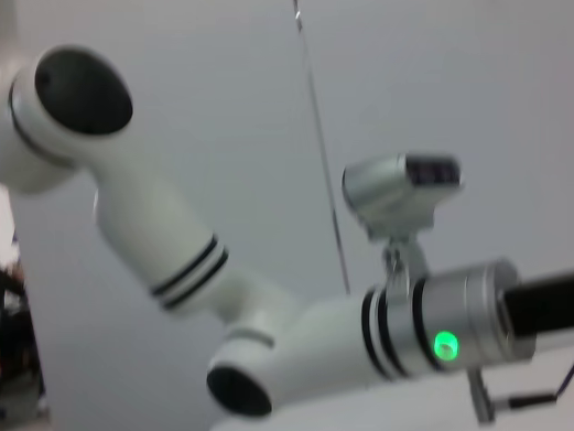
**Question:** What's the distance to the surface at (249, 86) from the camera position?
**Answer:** 801 mm

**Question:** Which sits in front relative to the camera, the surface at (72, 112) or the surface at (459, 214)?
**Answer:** the surface at (72, 112)

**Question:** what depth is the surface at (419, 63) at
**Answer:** 797 mm

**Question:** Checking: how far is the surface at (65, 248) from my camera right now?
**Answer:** 809 mm

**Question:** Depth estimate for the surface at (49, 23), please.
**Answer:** 796 mm

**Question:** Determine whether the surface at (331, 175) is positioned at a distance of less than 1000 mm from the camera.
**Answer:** yes

